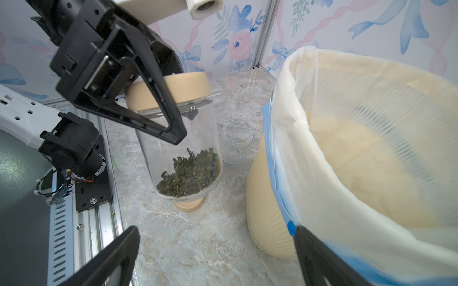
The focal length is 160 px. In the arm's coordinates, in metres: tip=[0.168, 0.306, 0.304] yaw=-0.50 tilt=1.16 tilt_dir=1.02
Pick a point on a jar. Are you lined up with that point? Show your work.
Jar: pixel (185, 166)
Where the gripper would land if lowered vertically: (202, 270)
Offset right in the picture ≈ -0.031 m
Offset up in the picture ≈ 0.065 m
Picture right, in the arm's axes = (cos(yaw), sin(yaw)) = (cos(-0.50), sin(-0.50)) = (0.878, -0.479)
Picture up, in the arm's axes = (-sin(yaw), cos(yaw)) = (0.479, 0.878)
Move = offset right × picture right + offset up × picture up = -0.031 × (0.878, -0.479) + 0.065 × (0.479, 0.878) = (0.004, 0.072) m
Goal = tip + move = (0.168, 0.306) + (0.004, 0.072) = (0.172, 0.378) m
Distance to move = √(0.004² + 0.072²) = 0.072 m
Lined up (within 0.02 m)? 0.072 ≥ 0.02, so no
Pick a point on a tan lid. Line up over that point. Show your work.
Tan lid: pixel (188, 85)
Where the gripper would land if lowered vertically: (202, 270)
Offset right in the picture ≈ -0.031 m
Offset up in the picture ≈ 0.102 m
Picture right, in the arm's axes = (cos(yaw), sin(yaw)) = (cos(-0.50), sin(-0.50)) = (0.878, -0.479)
Picture up, in the arm's axes = (-sin(yaw), cos(yaw)) = (0.479, 0.878)
Move = offset right × picture right + offset up × picture up = -0.031 × (0.878, -0.479) + 0.102 × (0.479, 0.878) = (0.022, 0.104) m
Goal = tip + move = (0.168, 0.306) + (0.022, 0.104) = (0.190, 0.410) m
Distance to move = √(0.022² + 0.104²) = 0.106 m
Lined up before moving (within 0.02 m)? 0.106 ≥ 0.02, so no
